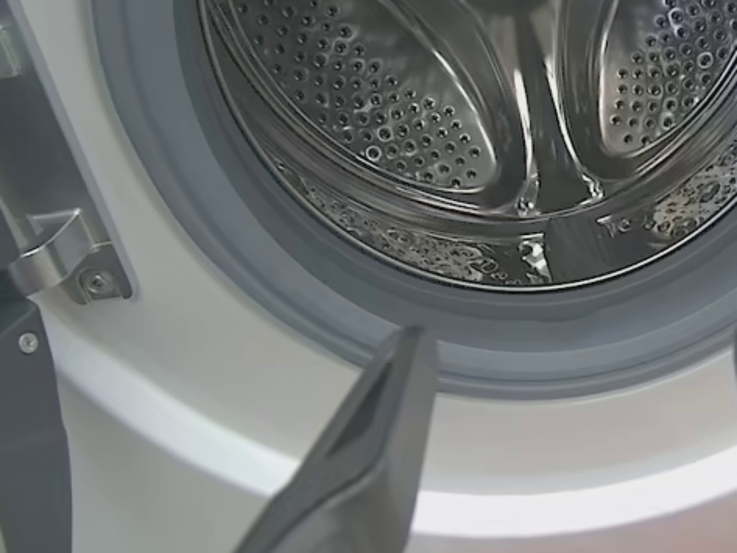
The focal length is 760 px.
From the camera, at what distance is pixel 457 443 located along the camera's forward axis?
39.8cm

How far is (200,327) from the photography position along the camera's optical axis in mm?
375

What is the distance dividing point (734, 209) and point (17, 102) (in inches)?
11.94

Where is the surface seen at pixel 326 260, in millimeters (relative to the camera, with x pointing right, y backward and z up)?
(-17, -365, 7)

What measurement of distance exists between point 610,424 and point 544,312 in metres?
0.077

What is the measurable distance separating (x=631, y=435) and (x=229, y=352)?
20.4cm

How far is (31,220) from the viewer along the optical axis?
13.11 inches

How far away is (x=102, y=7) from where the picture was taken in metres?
0.304

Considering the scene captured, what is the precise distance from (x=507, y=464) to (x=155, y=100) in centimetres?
23.8

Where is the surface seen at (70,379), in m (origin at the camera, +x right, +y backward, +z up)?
(-0.125, -0.377, -0.045)

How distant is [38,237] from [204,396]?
0.106 metres

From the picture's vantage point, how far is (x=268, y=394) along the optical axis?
1.285 feet

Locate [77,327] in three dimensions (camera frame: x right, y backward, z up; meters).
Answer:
(-0.120, -0.369, -0.022)

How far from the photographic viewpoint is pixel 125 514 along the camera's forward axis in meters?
0.427

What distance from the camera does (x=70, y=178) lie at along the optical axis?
1.093 ft

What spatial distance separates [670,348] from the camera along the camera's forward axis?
358 millimetres

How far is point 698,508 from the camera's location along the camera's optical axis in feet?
1.291

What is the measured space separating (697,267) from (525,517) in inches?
6.42
